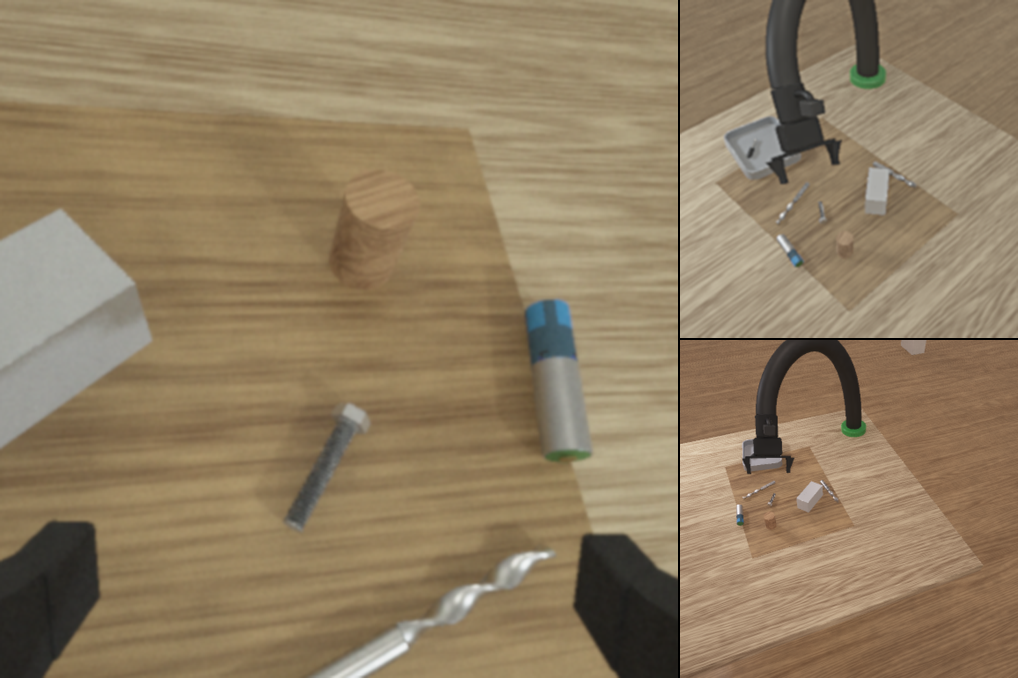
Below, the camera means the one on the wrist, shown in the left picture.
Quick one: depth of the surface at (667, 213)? The depth is 290mm.
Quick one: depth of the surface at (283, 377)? The depth is 208mm.
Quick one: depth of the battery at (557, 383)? The depth is 208mm.
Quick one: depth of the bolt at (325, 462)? The depth is 186mm.
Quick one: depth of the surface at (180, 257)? The depth is 225mm.
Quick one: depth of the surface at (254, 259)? The depth is 231mm.
